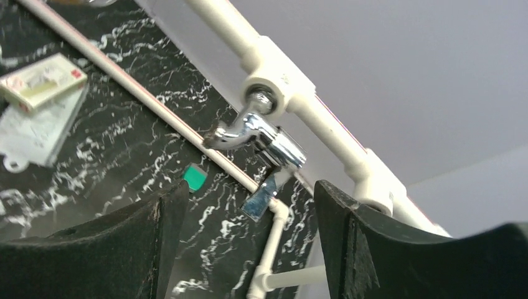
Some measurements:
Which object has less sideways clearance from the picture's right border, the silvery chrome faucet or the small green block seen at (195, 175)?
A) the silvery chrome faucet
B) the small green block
A

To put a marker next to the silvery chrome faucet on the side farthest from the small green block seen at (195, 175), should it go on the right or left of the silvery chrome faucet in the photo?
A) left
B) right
B

